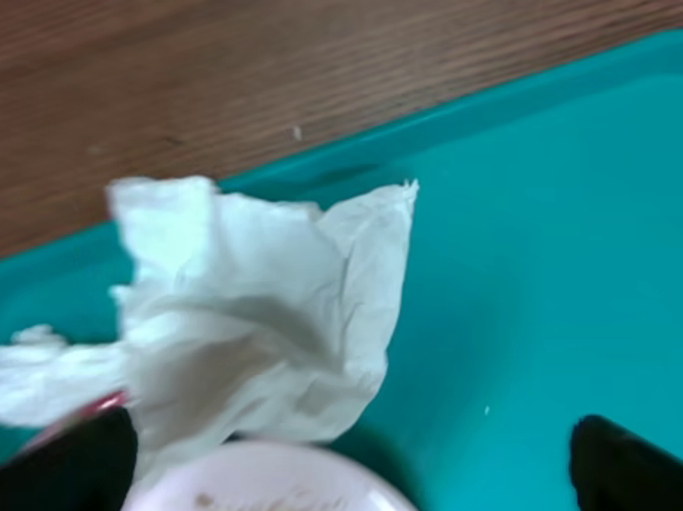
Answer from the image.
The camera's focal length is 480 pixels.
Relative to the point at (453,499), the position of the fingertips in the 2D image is higher.
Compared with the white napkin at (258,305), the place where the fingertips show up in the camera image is lower.
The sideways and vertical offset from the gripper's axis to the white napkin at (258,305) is 4.5 cm to the left and 4.2 cm down.
